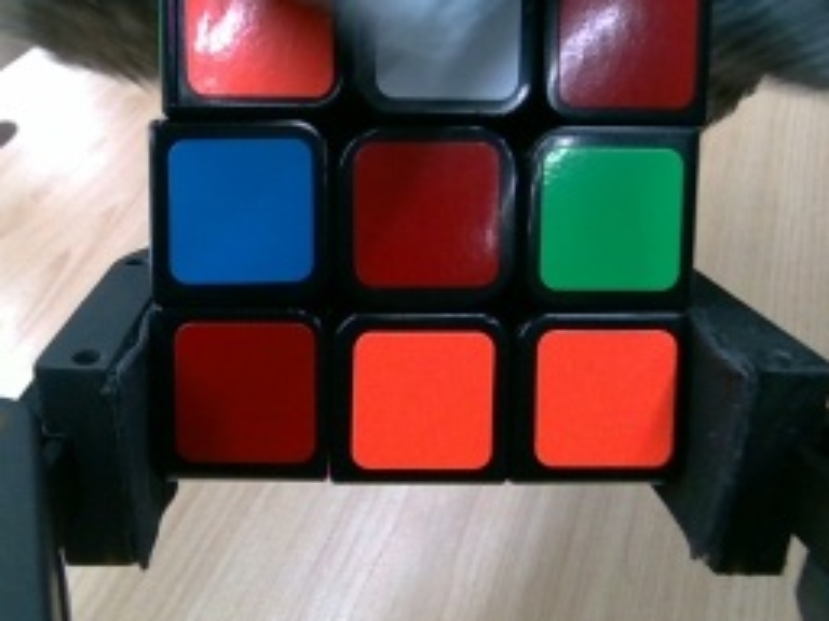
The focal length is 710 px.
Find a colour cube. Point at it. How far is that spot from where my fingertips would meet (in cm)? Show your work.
Where the fingertips would meet: at (386, 293), depth ≈ 11.2 cm
Colour cube: at (425, 211), depth ≈ 8.1 cm
Forward = object depth - fingertip depth = 8.1 - 11.2 = -3.1 cm
Right of the fingertips ≈ 0.2 cm
Down from the fingertips ≈ -1.0 cm
Straight-line distance = √(forward² + right² + down²) = √((-3.1)² + 0.2² + (-1.0)²) = 3.3 cm
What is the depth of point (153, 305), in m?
0.084
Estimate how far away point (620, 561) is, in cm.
18.6
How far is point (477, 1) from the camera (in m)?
0.076
